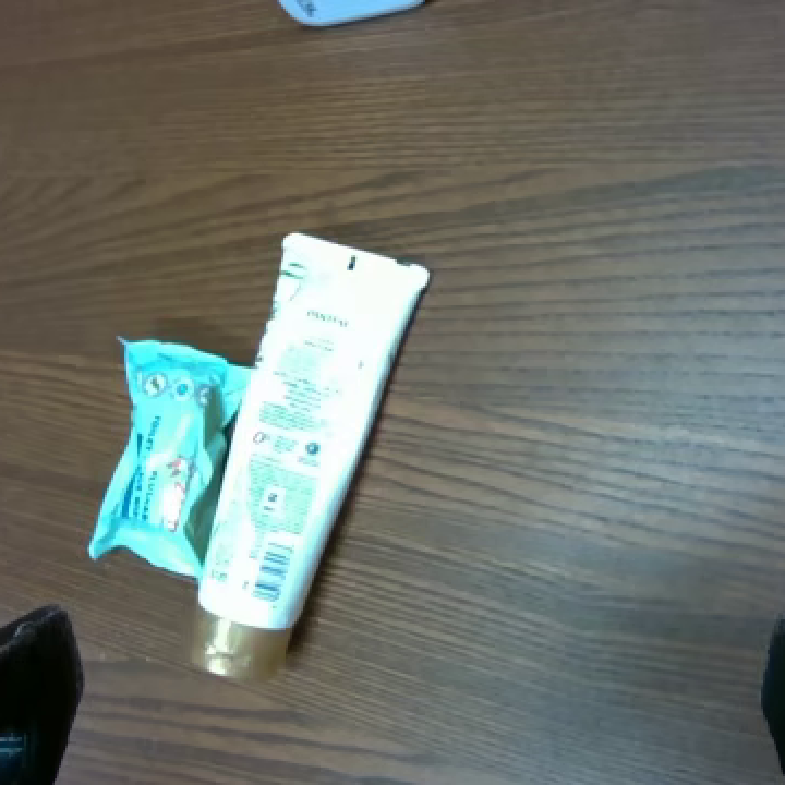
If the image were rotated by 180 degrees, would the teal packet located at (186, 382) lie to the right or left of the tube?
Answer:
right
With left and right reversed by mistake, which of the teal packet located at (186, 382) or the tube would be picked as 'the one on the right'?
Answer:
the teal packet
